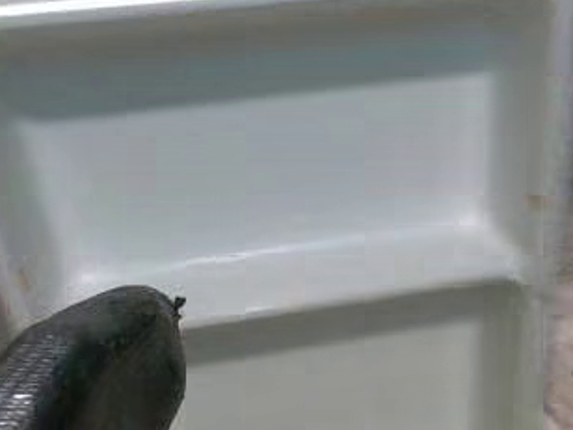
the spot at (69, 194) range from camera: 50 cm
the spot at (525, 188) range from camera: 51 cm
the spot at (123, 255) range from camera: 53 cm
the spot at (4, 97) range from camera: 47 cm
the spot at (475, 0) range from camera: 47 cm
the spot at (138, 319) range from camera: 9 cm
